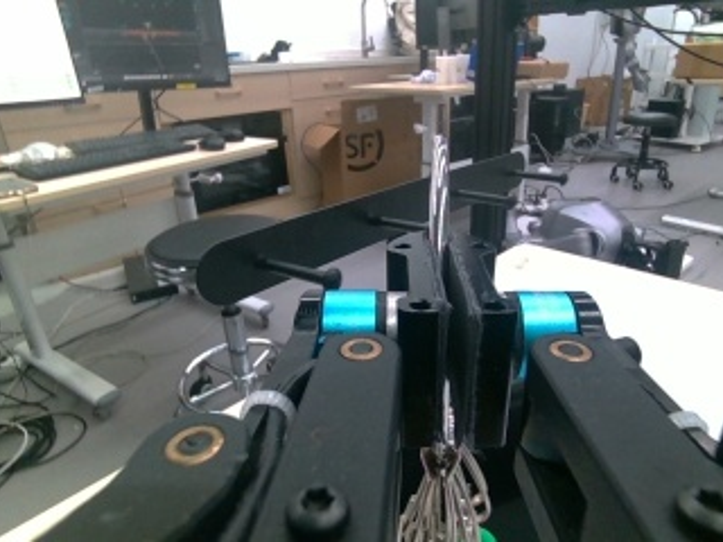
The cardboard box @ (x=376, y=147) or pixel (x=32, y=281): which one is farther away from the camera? the cardboard box @ (x=376, y=147)
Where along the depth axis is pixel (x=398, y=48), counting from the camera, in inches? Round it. 136 in
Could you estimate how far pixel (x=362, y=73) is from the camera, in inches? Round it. 113 in
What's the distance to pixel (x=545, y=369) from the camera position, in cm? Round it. 7 cm
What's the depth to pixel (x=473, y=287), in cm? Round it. 9 cm
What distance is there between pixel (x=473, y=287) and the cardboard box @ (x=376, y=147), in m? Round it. 2.52 m
